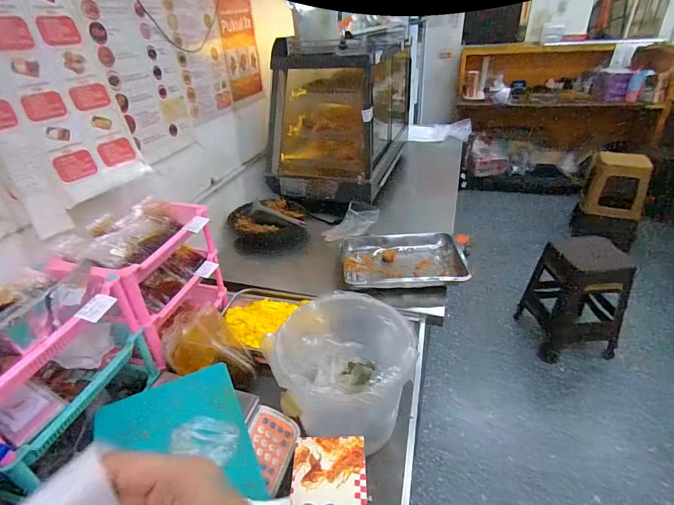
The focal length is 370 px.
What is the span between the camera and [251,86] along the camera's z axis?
1.536 m

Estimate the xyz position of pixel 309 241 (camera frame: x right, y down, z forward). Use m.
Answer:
(-0.111, -0.043, 1.508)

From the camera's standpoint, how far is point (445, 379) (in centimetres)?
207.1

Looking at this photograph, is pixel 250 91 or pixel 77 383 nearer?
pixel 77 383

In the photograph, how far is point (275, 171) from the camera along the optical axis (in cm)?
154.2

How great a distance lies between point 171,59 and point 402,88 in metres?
1.300

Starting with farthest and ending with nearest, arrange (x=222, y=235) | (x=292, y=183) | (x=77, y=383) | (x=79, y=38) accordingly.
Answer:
(x=292, y=183) > (x=222, y=235) > (x=79, y=38) > (x=77, y=383)

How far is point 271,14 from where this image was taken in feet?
4.889

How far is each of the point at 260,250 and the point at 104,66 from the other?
789mm

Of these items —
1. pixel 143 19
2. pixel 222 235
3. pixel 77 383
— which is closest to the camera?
pixel 77 383

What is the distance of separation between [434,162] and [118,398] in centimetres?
206.6

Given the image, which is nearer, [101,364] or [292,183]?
[101,364]

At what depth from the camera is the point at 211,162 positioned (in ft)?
4.358

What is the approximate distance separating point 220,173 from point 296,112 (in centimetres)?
37.3

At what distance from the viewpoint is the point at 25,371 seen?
55.2 cm

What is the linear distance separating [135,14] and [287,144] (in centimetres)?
65.7

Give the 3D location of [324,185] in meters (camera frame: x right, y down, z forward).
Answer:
(-0.050, -0.267, 1.488)

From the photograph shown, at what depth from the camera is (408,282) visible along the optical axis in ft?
3.502

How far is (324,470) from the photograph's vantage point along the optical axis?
556mm

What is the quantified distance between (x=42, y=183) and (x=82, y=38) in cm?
34.0

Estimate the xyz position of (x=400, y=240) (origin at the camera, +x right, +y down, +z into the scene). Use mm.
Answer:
(228, -44, 1339)

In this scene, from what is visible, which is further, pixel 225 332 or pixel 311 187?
pixel 311 187

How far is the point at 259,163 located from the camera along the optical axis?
1.635 metres
